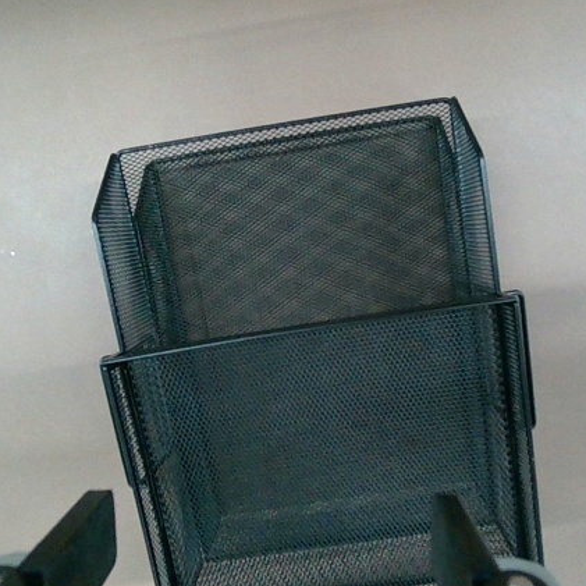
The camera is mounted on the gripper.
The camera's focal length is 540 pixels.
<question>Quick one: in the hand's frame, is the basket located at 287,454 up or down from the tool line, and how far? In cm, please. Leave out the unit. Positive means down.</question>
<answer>10.3</answer>
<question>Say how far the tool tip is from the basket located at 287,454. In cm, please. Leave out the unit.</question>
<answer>32.0</answer>
